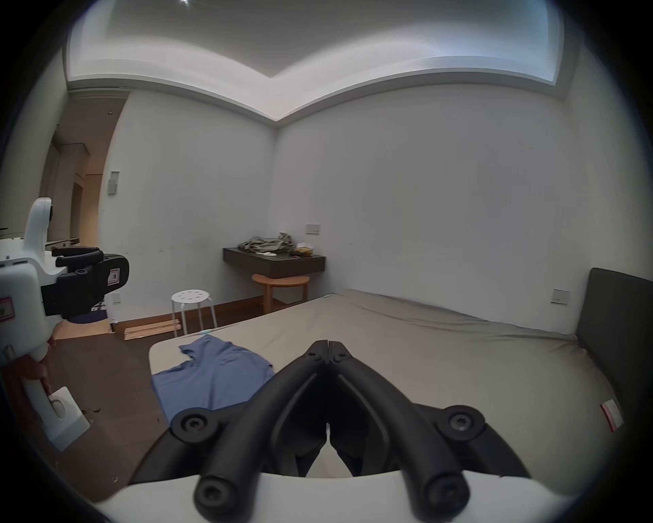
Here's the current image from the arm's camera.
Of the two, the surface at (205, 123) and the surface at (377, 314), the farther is the surface at (205, 123).
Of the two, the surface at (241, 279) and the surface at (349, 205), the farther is the surface at (241, 279).
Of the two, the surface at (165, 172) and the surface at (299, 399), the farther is the surface at (165, 172).
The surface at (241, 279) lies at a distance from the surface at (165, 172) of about 1.5 metres.
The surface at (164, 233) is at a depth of 1.4 metres.
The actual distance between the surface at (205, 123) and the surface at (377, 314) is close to 2.4 metres.
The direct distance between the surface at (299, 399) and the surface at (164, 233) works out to 2.0 metres.
